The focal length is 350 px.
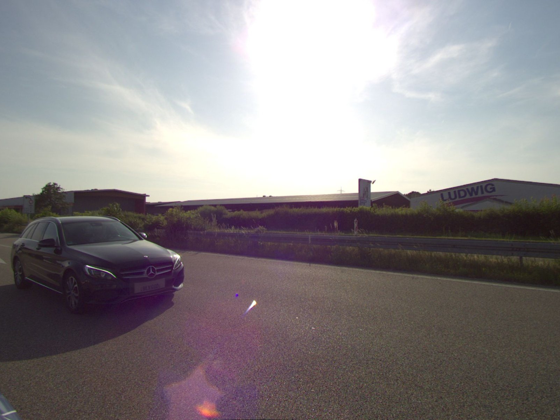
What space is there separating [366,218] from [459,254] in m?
24.5

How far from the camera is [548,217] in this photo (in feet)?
82.3

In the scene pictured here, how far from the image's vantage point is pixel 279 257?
11.4 m

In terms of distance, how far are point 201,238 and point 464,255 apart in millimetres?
9946

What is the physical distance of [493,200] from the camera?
41.2m

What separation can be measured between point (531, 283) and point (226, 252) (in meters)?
8.86

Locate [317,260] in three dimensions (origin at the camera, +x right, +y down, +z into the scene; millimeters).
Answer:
(1123, 1468, 10545)

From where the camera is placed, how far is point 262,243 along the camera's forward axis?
42.5 feet

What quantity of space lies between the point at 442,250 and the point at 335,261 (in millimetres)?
2765

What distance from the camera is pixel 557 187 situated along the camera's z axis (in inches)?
1647

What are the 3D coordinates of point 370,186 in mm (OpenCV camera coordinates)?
(11932, -2978, 47178)

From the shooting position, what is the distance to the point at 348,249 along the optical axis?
35.0ft

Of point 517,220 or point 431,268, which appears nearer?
point 431,268

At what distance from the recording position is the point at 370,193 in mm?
47238

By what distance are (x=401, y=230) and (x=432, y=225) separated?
2.62 metres

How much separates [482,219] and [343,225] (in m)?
11.6

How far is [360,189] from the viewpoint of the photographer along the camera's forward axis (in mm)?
44911

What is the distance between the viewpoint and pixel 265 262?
1050 centimetres

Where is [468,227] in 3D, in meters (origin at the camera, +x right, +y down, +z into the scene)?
(14.94, 1.35, 28.89)

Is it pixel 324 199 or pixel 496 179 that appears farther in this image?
pixel 324 199

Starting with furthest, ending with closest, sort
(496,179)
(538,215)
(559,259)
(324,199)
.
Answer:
1. (324,199)
2. (496,179)
3. (538,215)
4. (559,259)

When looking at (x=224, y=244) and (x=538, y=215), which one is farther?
(x=538, y=215)

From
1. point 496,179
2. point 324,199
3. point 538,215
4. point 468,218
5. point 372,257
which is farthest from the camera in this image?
point 324,199
